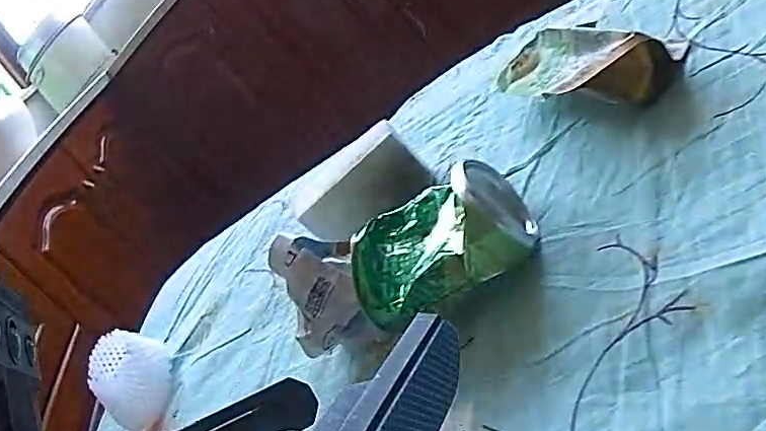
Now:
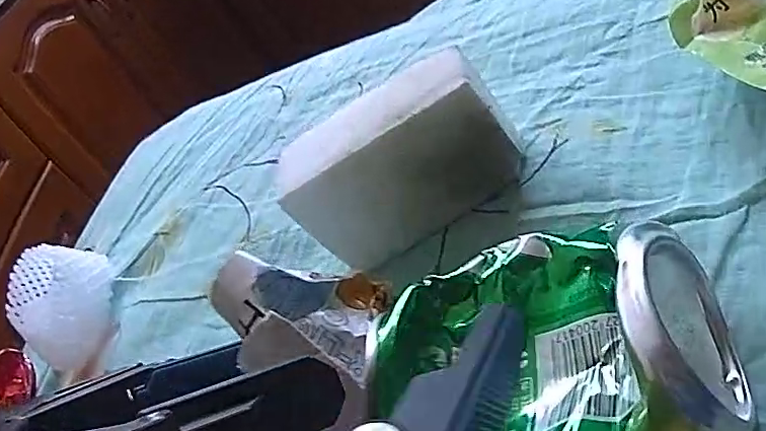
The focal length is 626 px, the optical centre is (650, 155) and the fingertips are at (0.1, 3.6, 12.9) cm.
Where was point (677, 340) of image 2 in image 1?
[483, 195]
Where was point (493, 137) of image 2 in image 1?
[415, 166]
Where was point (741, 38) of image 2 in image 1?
[530, 77]
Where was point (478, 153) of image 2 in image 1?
[407, 176]
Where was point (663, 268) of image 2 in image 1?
[477, 172]
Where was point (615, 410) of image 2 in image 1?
[456, 227]
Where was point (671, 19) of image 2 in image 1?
[497, 80]
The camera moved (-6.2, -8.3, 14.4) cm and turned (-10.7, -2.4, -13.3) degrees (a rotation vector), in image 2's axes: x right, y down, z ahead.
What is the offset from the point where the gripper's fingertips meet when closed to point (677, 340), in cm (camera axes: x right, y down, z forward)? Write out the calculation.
In image 1: (483, 195)
Lens distortion: small
Corrected for the turn = (483, 195) rotated by (10.7, 2.4, 13.3) degrees = (518, 42)
Disparity in y = 42 - 340 = -298 px
Pixels from centre = 42 - 155 = -113 px
Depth = (focal length * move down - pixels from centre * move ahead) / disparity = (626 * (-8.3) - (-113) * 14.4) / (-298) = (-5195.8 - (-1627.2)) / (-298) = -3568.6 / (-298) = 12.0 cm
Right of the camera = (x - centre x) * depth / focal length = (677 - 650) * 12.0 / 626 = 0.5 cm
Down from the camera = (y - centre y) * depth / focal length = (340 - 155) * 12.0 / 626 = 3.5 cm
Offset = (right, down, depth) - fingertips = (0.5, 3.5, 12.0) - (0.1, 3.6, 12.9) = (0.4, -0.1, -0.9) cm
Between the fingers? yes
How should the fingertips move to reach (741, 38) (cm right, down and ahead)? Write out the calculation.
In image 1: (530, 77)
Lens distortion: small
Corrected for the turn = (530, 77) rotated by (10.7, 2.4, 13.3) degrees = (588, -68)
Disparity in x = 588 - 741 = -153 px
Pixels from centre = 588 - 650 = -62 px
Depth = (focal length * move right - pixels from centre * move ahead) / disparity = (626 * (-6.2) - (-62) * 14.4) / (-153) = (-3881.2 - (-892.8)) / (-153) = -2988.4 / (-153) = 19.5 cm
Right of the camera = (x - centre x) * depth / focal length = (741 - 650) * 19.5 / 626 = 2.8 cm
Down from the camera = (y - centre y) * depth / focal length = (38 - 155) * 19.5 / 626 = -3.6 cm
Offset = (right, down, depth) - fingertips = (2.8, -3.6, 19.5) - (0.1, 3.6, 12.9) = (2.7, -7.2, 6.6) cm
Between the fingers? no
